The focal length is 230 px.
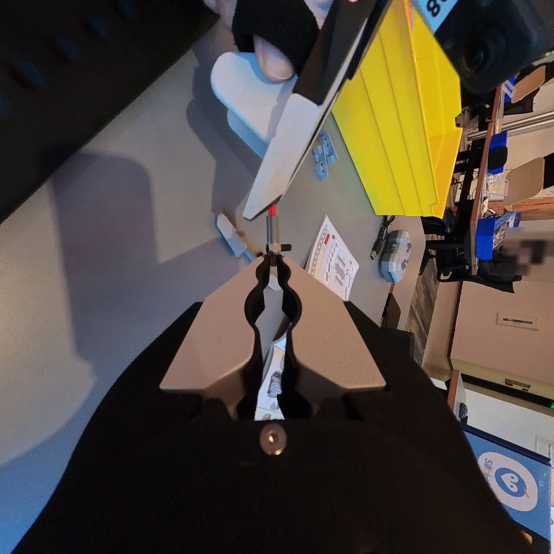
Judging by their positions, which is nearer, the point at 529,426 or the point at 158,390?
the point at 158,390

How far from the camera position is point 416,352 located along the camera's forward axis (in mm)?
3747

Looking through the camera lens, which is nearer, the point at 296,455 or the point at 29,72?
the point at 296,455

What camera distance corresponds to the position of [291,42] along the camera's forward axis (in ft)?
0.349

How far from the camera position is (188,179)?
0.176 metres

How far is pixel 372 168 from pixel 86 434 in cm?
39.4

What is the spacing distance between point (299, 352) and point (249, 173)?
0.618ft

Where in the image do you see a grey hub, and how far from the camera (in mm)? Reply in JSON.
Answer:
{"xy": [395, 254], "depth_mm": 440}

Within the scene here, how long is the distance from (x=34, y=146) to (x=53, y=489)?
0.183 m

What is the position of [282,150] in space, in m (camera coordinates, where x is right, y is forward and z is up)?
(0.003, 0.118, 0.064)

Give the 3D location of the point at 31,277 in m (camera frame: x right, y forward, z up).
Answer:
(-0.127, 0.121, 0.000)

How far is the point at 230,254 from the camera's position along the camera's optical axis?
20.8cm

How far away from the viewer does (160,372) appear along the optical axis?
0.068m

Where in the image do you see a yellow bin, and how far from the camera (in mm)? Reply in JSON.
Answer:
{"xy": [395, 120], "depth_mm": 269}

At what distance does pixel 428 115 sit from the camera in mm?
422

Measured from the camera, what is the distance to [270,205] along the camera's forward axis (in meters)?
0.139

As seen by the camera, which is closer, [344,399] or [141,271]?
[344,399]

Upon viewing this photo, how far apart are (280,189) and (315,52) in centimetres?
5.9

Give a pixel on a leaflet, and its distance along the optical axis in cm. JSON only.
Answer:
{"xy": [332, 260], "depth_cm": 33.1}

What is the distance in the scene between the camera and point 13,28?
9.7 centimetres
